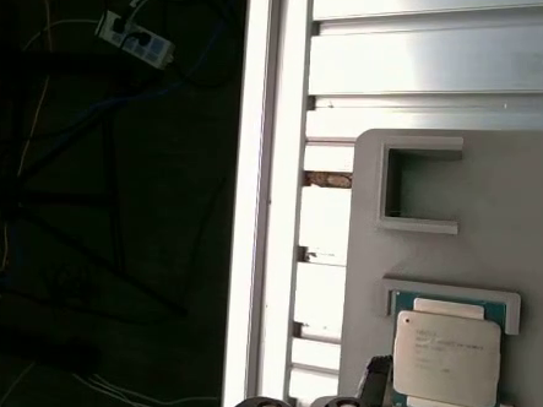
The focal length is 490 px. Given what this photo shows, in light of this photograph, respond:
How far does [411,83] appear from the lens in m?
0.218

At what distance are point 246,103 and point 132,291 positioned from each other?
1.019m

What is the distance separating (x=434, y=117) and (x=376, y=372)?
0.119 meters

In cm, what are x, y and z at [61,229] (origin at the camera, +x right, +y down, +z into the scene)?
(-54.6, 6.9, 123.5)

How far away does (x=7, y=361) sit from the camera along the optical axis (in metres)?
1.275

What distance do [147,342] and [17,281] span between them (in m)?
0.415

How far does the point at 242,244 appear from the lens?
236 millimetres

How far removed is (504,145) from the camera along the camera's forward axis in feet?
0.674

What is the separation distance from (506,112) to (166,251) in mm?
1027

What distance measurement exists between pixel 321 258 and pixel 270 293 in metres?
0.029

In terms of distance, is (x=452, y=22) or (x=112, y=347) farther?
(x=112, y=347)

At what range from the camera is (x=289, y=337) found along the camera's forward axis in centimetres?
22.3

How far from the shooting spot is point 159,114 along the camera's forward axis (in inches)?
47.01

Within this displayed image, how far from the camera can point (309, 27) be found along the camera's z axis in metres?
0.240

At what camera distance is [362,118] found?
22.7cm

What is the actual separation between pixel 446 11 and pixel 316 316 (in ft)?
0.482

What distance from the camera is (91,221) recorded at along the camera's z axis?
121.8cm

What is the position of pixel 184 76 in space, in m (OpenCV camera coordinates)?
(-0.216, -0.314, 1.186)

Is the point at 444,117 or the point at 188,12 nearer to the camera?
the point at 444,117

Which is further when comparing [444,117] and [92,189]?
[92,189]

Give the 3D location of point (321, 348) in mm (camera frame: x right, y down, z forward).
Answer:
(22, 65, 220)
